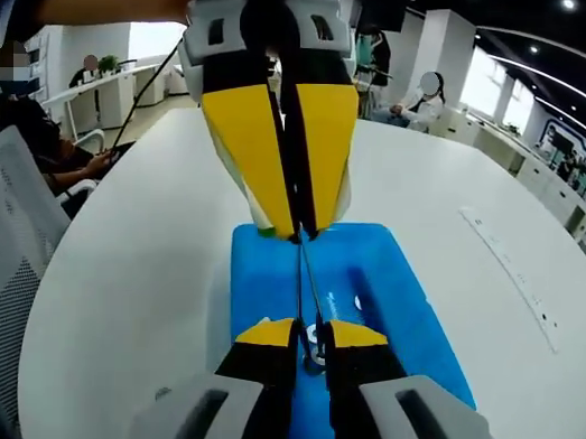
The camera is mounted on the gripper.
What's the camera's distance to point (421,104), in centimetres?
Around 180.3 centimetres.
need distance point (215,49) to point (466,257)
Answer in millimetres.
Best guess: 324 millimetres.
